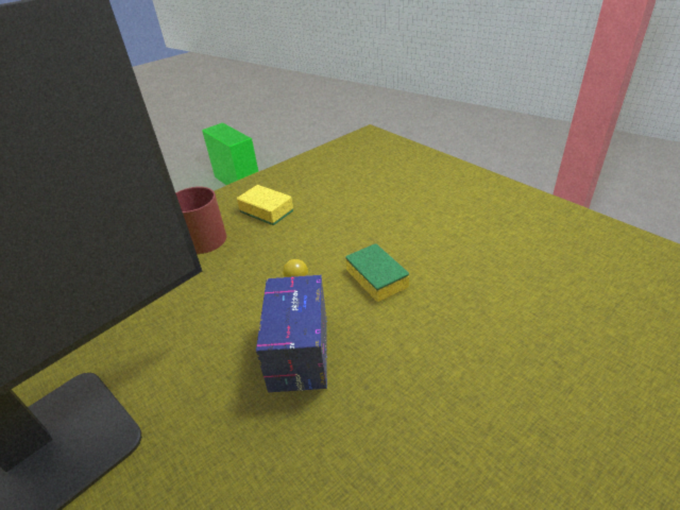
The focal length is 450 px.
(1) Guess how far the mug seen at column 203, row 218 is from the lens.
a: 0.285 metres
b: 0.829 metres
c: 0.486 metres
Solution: b
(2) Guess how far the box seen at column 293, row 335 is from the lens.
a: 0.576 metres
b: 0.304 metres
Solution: a
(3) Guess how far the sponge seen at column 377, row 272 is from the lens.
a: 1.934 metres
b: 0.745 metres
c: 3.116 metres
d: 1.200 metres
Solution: b
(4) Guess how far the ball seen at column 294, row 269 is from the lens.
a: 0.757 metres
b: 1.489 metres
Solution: a
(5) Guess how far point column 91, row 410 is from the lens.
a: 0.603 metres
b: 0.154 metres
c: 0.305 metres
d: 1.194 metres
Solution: a
